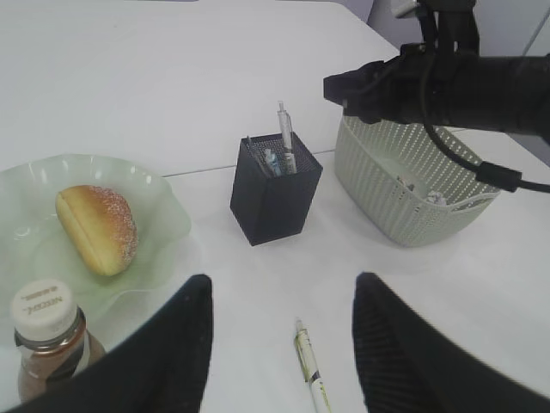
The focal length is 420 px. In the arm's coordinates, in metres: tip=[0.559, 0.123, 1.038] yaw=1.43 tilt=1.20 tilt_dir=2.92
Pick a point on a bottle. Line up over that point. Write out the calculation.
Bottle: at (54, 342)
Going straight down, the gripper lands: below the picture
Gap right in the picture ≈ -0.100 m
Gap up in the picture ≈ 0.050 m
Picture right, in the arm's axes = (cos(yaw), sin(yaw)) = (cos(1.43), sin(1.43)) = (0.140, 0.990)
Picture up, in the arm's axes = (-sin(yaw), cos(yaw)) = (-0.990, 0.140)
Move = gap right × picture right + gap up × picture up = -0.100 × (0.140, 0.990) + 0.050 × (-0.990, 0.140) = (-0.064, -0.092) m
Goal = tip + move = (0.559, 0.123) + (-0.064, -0.092) = (0.495, 0.031) m
Length of the move = √((-0.064)² + (-0.092)²) = 0.112 m
Lined up before moving (within 0.02 m)? 0.112 ≥ 0.02, so no
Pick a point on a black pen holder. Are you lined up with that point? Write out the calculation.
Black pen holder: at (270, 204)
Going straight down, the gripper lands: below the picture
Gap right in the picture ≈ 0.033 m
Gap up in the picture ≈ 0.263 m
Picture right, in the arm's axes = (cos(yaw), sin(yaw)) = (cos(1.43), sin(1.43)) = (0.140, 0.990)
Picture up, in the arm's axes = (-sin(yaw), cos(yaw)) = (-0.990, 0.140)
Move = gap right × picture right + gap up × picture up = 0.033 × (0.140, 0.990) + 0.263 × (-0.990, 0.140) = (-0.256, 0.069) m
Goal = tip + move = (0.559, 0.123) + (-0.256, 0.069) = (0.303, 0.192) m
Length of the move = √((-0.256)² + 0.069²) = 0.265 m
Lined up (within 0.02 m)? 0.265 ≥ 0.02, so no
